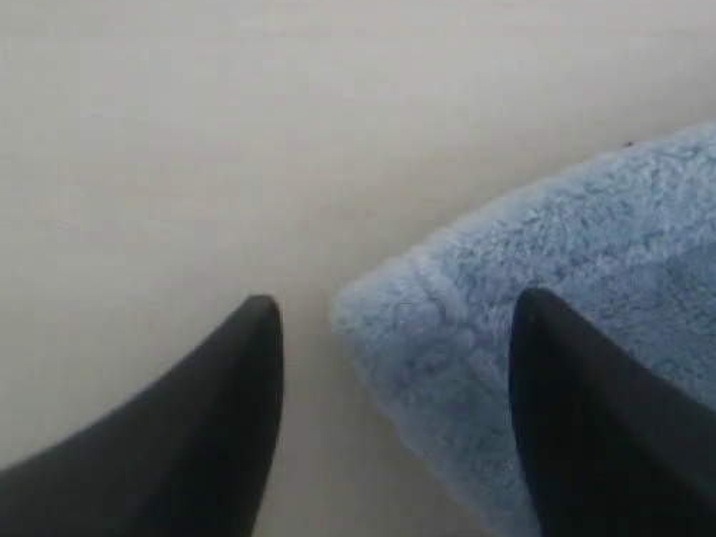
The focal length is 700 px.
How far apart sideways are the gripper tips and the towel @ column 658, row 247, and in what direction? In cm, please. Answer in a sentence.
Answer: The off-center distance of the towel @ column 658, row 247 from the gripper centerline is 4.8 cm to the right.
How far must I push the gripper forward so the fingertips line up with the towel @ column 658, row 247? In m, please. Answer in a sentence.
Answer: Along where the gripper points, the separation between its tips and the towel @ column 658, row 247 is 0.020 m.
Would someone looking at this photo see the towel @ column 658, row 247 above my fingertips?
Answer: Yes.
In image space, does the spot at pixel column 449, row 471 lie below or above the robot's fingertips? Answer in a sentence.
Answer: The spot at pixel column 449, row 471 appears below the robot's fingertips in the image.
